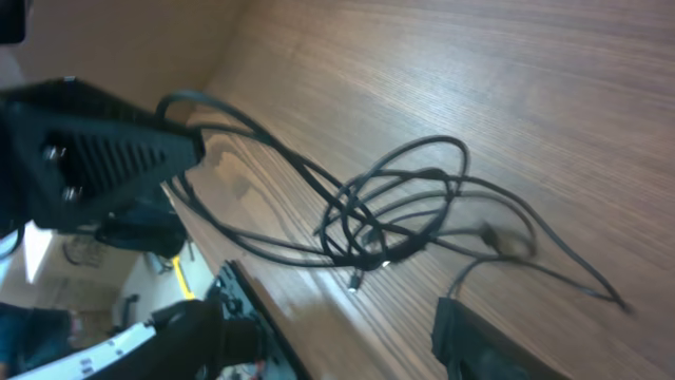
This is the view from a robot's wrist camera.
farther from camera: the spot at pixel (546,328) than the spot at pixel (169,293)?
No

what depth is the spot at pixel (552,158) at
331 millimetres

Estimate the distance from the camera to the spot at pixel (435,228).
388 millimetres

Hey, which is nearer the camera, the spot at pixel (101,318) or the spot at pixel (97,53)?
The spot at pixel (97,53)

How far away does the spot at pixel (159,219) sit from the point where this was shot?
2040 millimetres

